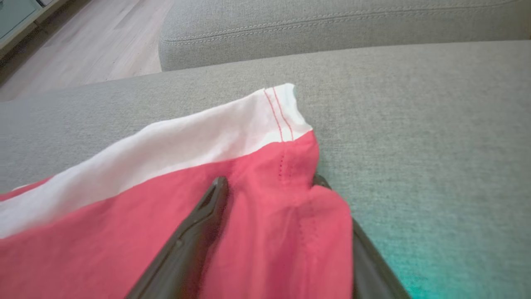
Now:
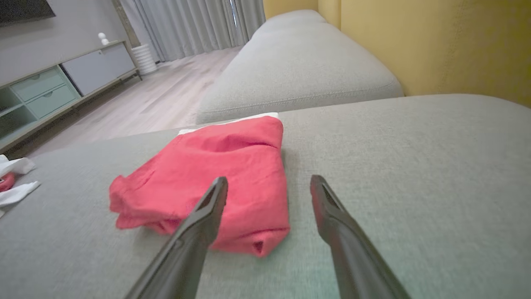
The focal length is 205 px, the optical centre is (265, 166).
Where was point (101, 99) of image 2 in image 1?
[70, 9]
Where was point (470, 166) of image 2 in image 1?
out of view
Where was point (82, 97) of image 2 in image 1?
[43, 7]
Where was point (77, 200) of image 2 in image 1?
out of view
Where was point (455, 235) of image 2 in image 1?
out of view
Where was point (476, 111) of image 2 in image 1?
out of view
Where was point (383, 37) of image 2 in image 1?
out of view
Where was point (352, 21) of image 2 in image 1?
out of view
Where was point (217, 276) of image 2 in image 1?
out of view
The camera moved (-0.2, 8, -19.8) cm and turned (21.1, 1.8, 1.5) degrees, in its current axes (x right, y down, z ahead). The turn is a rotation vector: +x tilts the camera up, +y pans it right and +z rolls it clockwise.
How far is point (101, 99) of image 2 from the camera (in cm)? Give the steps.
Same point in image 1: (70, 9)
Lens distortion: too large to triangulate
Estimated depth: about 231.8 cm
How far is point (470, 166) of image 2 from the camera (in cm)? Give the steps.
Same point in image 1: out of view, so can't triangulate
Estimated depth: about 19.5 cm
